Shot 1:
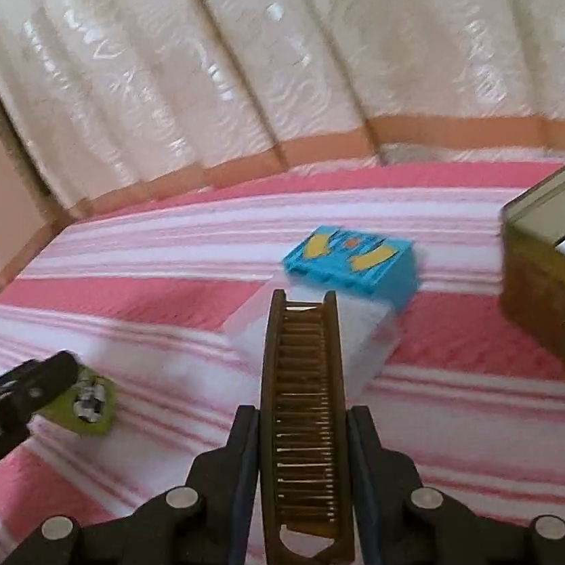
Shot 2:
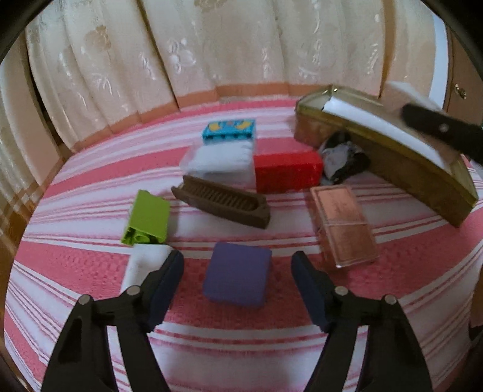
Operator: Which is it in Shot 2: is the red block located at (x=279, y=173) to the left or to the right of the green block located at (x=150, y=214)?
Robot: Right.
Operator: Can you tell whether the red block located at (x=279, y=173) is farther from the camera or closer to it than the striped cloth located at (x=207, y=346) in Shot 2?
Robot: Farther.
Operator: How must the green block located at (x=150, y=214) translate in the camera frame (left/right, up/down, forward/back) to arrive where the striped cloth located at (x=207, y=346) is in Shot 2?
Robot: 4.8 centimeters right, 8.6 centimeters down, 3.8 centimeters back.
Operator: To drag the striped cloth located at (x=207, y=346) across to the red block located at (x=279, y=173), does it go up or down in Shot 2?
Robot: Up.
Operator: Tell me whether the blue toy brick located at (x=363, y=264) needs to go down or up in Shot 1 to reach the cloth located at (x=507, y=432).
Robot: Down.
